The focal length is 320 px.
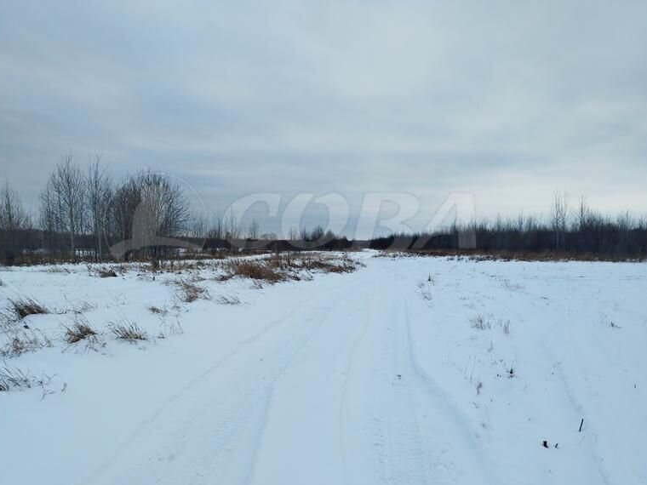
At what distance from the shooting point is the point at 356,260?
30.3 m

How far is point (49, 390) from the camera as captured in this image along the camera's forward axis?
3.07 metres

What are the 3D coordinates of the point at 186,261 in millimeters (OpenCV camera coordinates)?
(-9020, 1280, 20818)

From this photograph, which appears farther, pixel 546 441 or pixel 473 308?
pixel 473 308

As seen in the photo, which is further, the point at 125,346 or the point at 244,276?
the point at 244,276

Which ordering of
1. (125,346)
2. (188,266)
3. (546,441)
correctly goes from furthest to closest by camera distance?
1. (188,266)
2. (125,346)
3. (546,441)

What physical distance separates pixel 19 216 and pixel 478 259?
49.1 meters

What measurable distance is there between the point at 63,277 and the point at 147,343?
378 inches

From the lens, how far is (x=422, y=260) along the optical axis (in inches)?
1332

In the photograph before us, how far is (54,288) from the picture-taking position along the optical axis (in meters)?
9.02

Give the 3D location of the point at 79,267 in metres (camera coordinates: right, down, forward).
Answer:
(-12.44, 1.29, 16.07)

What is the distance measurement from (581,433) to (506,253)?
43.3m

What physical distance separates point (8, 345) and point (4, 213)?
1566 inches

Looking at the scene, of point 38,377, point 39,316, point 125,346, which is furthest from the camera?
point 39,316

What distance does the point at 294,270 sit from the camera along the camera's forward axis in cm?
1508

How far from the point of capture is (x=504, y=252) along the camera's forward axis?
44.1 metres

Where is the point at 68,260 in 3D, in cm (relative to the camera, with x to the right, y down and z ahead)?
(-1910, 139, 2360)

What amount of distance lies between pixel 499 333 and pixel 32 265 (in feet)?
78.8

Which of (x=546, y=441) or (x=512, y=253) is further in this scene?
(x=512, y=253)

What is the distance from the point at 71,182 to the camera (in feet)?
95.2

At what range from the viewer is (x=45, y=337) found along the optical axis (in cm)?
429

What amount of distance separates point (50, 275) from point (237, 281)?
25.7 feet

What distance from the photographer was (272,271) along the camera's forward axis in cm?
1320
